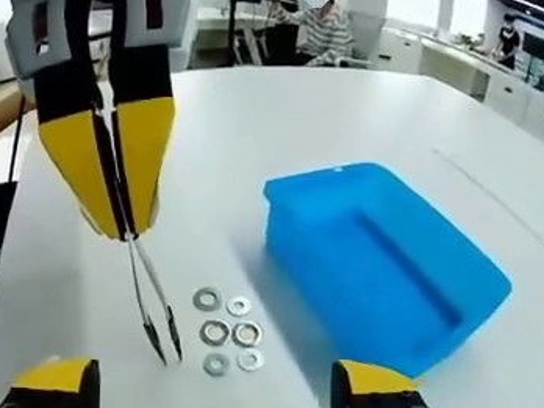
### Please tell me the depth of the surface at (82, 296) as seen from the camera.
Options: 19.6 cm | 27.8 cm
19.6 cm

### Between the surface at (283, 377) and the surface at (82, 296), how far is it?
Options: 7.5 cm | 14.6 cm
14.6 cm

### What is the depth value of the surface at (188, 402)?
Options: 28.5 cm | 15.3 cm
15.3 cm

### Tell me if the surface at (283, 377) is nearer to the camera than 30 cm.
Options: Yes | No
Yes

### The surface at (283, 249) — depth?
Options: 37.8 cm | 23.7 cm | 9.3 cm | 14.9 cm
23.7 cm

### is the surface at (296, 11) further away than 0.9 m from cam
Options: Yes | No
Yes

